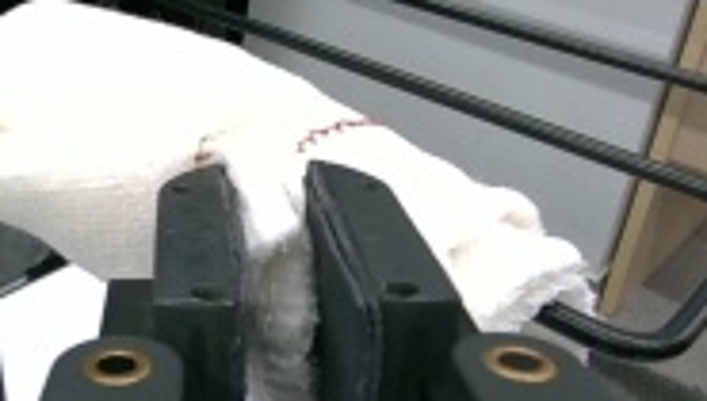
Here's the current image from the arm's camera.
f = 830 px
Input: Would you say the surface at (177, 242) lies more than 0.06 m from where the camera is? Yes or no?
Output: Yes
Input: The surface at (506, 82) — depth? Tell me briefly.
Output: 1.5 m.
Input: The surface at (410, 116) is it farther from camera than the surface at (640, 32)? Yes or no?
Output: Yes
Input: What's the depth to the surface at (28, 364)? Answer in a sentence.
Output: The depth is 0.5 m.
